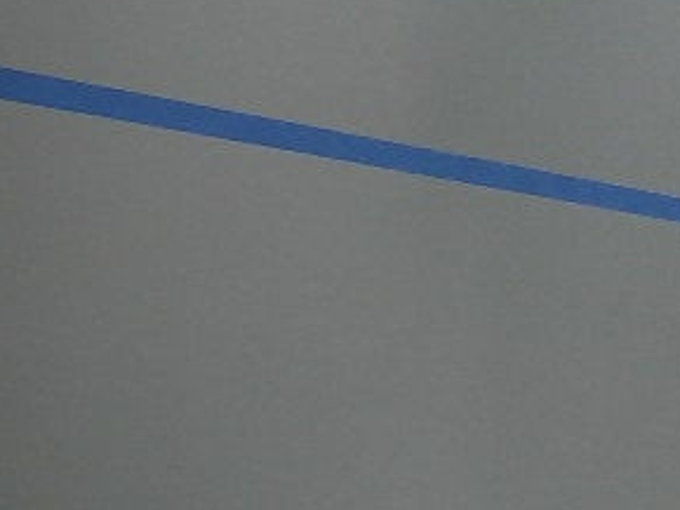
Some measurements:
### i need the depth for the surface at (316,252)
approx. 37.9 cm

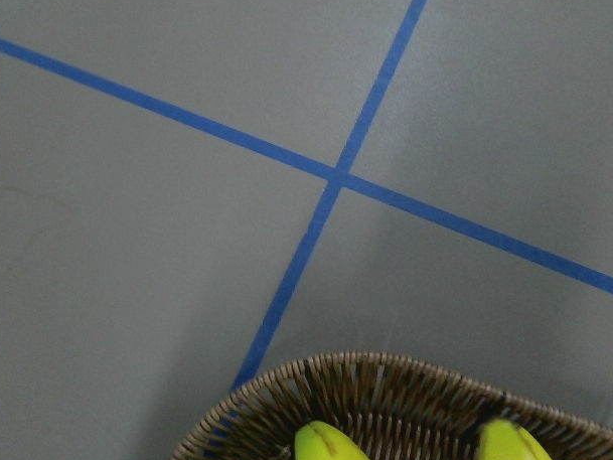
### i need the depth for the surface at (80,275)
approx. 25.8 cm

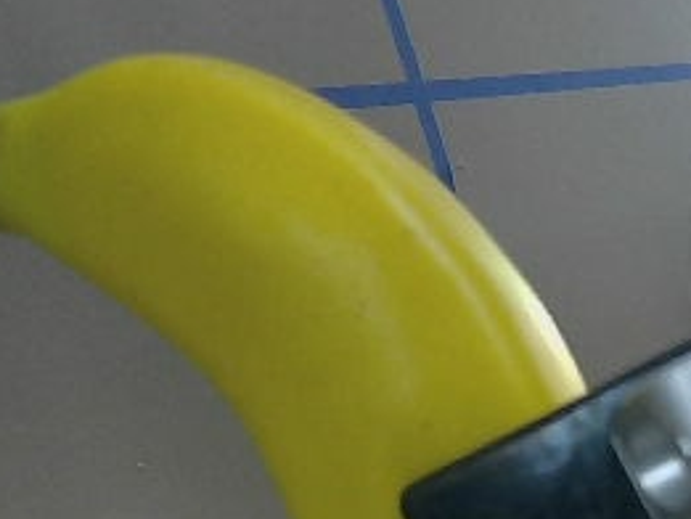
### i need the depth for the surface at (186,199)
approx. 15.1 cm

